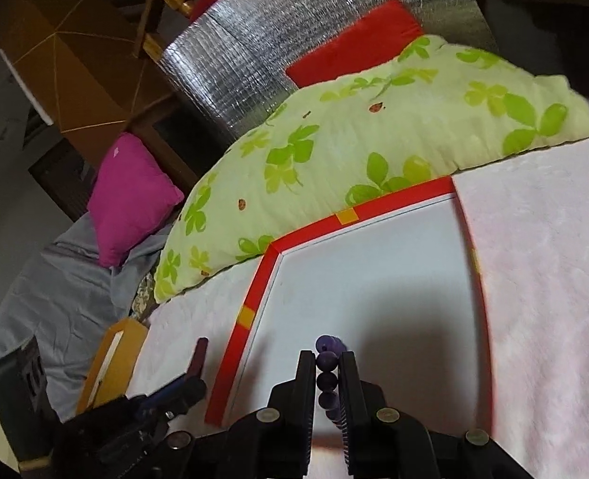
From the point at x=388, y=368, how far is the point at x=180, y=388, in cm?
16.2
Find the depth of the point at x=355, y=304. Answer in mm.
274
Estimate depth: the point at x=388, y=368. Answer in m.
0.203
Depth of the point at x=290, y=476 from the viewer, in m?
0.056
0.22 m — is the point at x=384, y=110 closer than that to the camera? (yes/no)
No.
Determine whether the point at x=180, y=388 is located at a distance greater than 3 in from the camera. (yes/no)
Yes.
